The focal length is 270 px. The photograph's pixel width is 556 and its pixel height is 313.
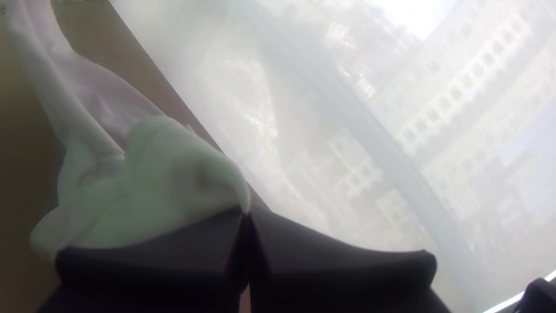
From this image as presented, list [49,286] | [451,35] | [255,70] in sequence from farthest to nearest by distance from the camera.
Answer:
[255,70]
[451,35]
[49,286]

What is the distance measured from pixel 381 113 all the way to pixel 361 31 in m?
0.190

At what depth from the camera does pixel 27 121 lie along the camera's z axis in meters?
0.311

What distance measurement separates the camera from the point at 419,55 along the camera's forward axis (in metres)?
0.488

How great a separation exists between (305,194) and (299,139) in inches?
6.19

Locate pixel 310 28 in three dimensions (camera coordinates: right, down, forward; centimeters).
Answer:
(8.4, -30.6, 60.2)

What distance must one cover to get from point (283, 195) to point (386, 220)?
1.011 feet

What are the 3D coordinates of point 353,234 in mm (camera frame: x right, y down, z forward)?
(212, 218, 717)

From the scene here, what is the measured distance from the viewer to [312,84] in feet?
2.147

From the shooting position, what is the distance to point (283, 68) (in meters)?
0.678

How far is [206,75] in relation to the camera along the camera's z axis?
0.811m

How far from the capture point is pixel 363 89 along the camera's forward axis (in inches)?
23.25

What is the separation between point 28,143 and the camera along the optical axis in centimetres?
29.5

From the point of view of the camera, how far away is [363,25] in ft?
1.747

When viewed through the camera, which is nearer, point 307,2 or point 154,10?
point 307,2

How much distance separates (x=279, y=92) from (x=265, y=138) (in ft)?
0.464

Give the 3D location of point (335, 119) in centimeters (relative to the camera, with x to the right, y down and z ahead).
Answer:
(14.2, -8.9, 65.1)

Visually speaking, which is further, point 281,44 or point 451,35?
point 281,44

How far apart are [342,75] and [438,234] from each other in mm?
463

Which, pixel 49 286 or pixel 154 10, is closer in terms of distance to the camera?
pixel 49 286

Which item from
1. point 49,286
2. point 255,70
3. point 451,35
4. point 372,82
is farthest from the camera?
point 255,70

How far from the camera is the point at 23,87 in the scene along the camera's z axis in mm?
335

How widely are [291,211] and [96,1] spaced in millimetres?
907
